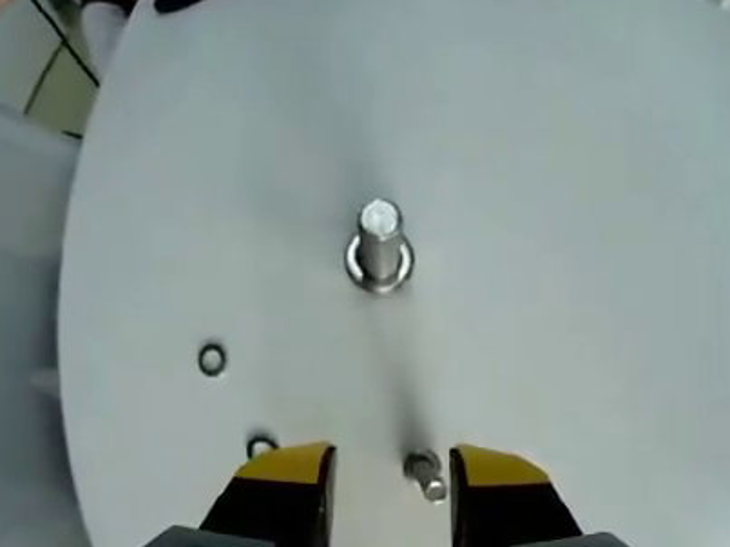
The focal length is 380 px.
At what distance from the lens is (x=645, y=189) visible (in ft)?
0.740

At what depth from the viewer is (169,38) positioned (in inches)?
11.61

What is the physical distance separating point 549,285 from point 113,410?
27.6 centimetres

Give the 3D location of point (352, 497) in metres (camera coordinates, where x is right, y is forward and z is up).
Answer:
(-0.007, 0.175, -0.115)

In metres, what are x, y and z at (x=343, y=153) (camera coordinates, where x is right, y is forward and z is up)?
(-0.014, 0.238, 0.077)

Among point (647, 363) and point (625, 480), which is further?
point (647, 363)

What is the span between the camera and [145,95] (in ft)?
0.885

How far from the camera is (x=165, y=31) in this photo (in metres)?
0.301

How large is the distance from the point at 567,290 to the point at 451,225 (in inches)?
3.14

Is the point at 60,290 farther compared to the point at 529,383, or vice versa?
the point at 60,290

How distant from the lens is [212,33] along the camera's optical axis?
0.290m

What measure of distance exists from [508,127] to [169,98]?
265mm

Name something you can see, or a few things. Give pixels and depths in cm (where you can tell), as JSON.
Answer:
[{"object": "large bolt", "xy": [379, 247], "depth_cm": 15.9}, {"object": "small bolt", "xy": [421, 471]}]

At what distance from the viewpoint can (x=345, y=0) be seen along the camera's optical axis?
296 millimetres

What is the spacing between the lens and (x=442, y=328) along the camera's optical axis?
201 millimetres

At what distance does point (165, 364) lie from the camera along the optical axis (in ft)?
0.655

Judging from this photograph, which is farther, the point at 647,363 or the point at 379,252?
the point at 647,363

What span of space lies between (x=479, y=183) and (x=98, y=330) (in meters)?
0.263
